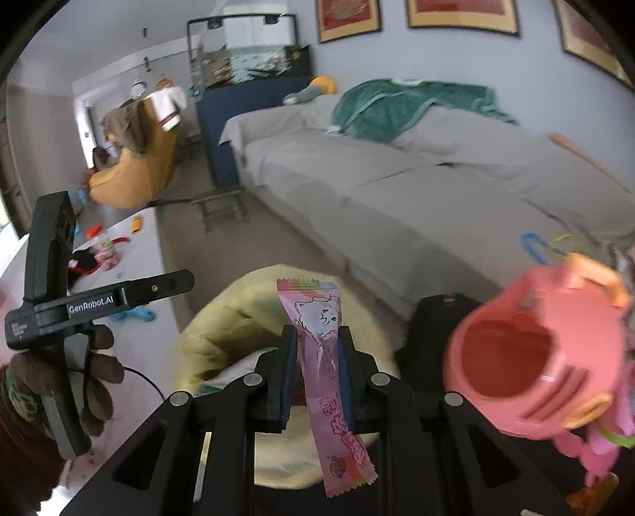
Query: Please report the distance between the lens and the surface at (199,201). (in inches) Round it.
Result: Around 53 in.
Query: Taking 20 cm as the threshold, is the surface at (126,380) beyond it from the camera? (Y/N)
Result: Y.
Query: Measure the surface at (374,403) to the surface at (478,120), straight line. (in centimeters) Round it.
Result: Around 119 cm.
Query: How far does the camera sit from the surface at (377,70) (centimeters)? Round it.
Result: Around 119 cm.
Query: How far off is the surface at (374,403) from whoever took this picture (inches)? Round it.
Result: Around 3 in.
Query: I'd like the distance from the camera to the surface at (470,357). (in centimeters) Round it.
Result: Around 23 cm.
